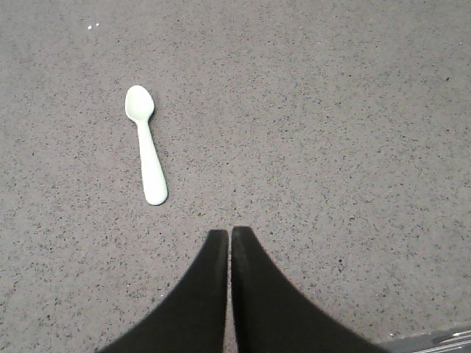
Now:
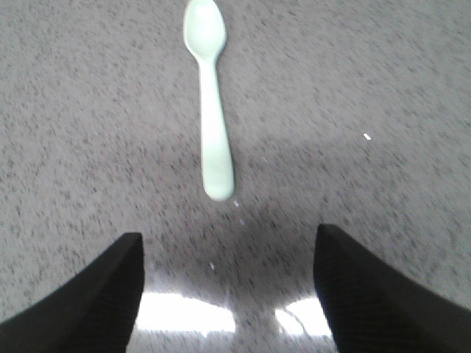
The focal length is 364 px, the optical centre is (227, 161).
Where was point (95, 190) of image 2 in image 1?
[60, 217]
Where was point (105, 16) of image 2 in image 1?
[69, 110]
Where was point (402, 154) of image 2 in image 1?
[283, 155]
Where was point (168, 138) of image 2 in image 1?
[117, 174]
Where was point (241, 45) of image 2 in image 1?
[166, 111]
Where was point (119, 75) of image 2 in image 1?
[79, 142]
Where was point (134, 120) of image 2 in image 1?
[90, 167]
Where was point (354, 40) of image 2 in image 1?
[240, 98]
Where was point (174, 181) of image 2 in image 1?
[122, 200]
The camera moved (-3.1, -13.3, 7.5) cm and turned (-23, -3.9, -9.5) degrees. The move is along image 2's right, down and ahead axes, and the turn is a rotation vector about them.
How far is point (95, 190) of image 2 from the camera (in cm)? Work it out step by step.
Same point in image 1: (60, 217)
Lens distortion: small
With the camera's turn undone = (60, 217) rotated by (23, 3.9, 9.5) degrees = (90, 43)
Shift in y = 43 - 190 = -147 px
Pixels from centre = 43 - 161 = -118 px
Depth = (focal length * move down - pixels from centre * move ahead) / shift = (364 * (-13.3) - (-118) * 7.5) / (-147) = (-4841.2 - (-885)) / (-147) = -3956.2 / (-147) = 26.9 cm
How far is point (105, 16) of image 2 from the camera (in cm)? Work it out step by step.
Same point in image 1: (69, 110)
Lens distortion: small
With the camera's turn undone = (69, 110) rotated by (23, 3.9, 9.5) degrees = (99, -82)
Shift in y = -82 - 16 = -98 px
Pixels from centre = -82 - 161 = -243 px
Depth = (focal length * move down - pixels from centre * move ahead) / shift = (364 * (-13.3) - (-243) * 7.5) / (-98) = (-4841.2 - (-1822.5)) / (-98) = -3018.7 / (-98) = 30.8 cm
